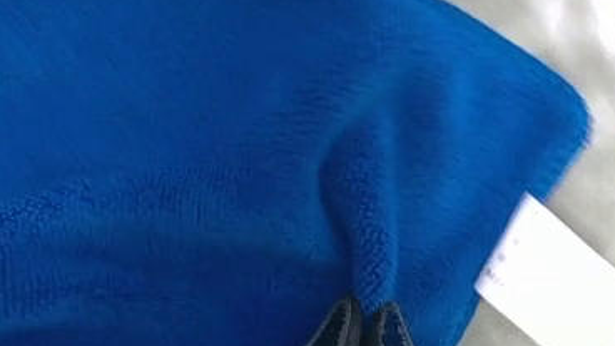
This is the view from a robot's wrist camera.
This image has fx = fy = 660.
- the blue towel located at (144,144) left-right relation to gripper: left
